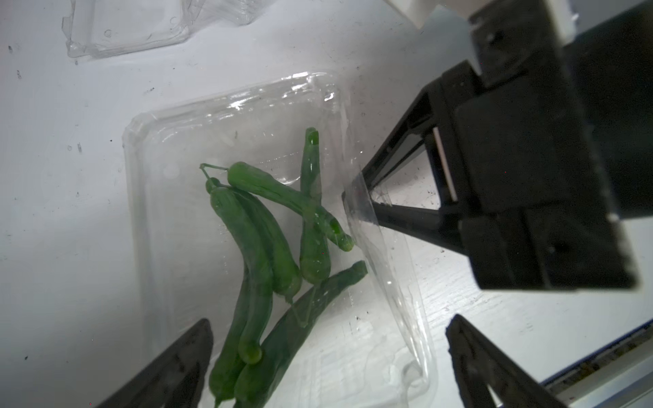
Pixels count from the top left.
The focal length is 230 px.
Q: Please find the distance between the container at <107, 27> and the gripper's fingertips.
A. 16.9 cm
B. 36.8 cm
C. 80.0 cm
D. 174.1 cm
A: B. 36.8 cm
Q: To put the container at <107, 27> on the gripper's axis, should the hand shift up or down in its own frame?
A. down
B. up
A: B. up
